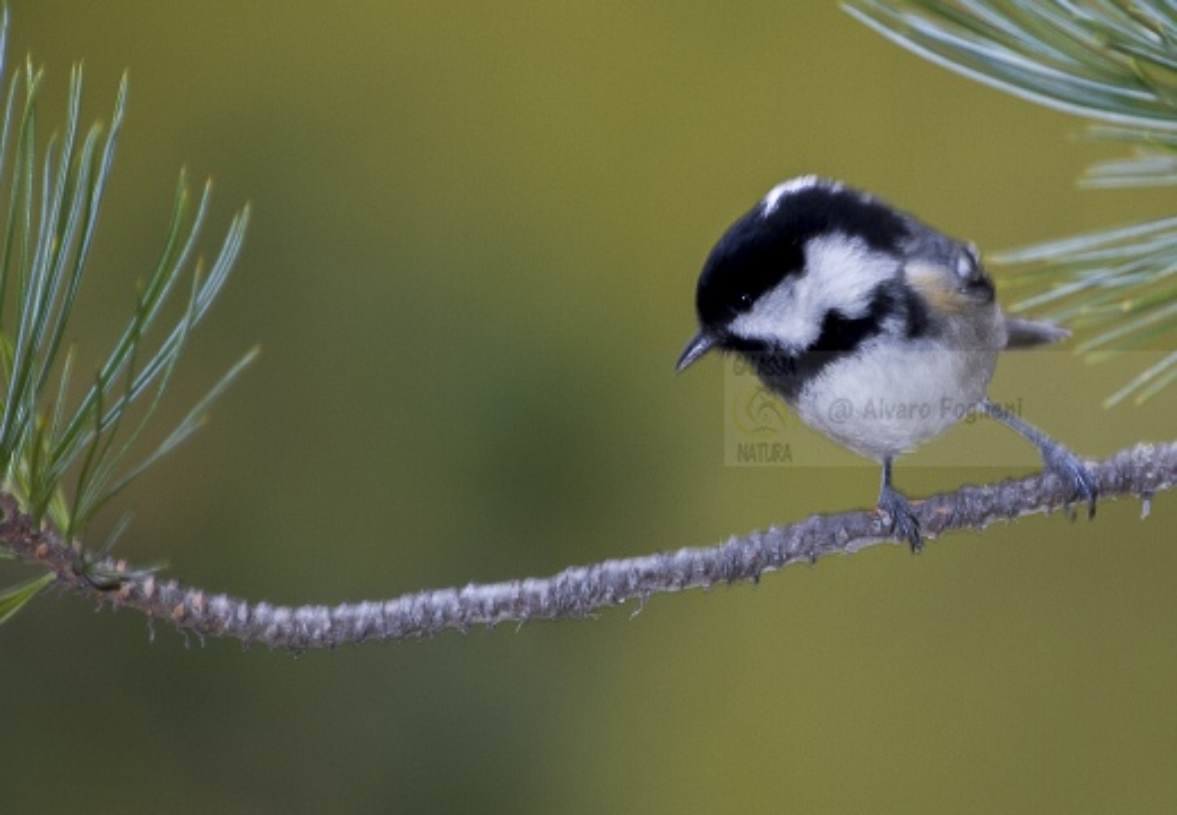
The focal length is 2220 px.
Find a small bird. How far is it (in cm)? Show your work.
Location: (868, 327)
Opposite edges: (727, 232), (1094, 481)
Apparent size = sqrt((1094 - 727)^2 + (481 - 232)^2) = 443 px
True size: about 8.5 cm
Distance from the camera = focal length * true size / apparent size = 2220 * 8.5 / 443 = 42.6 cm
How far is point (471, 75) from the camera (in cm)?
53.8
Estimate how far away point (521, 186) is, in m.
0.537
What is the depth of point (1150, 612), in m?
0.523
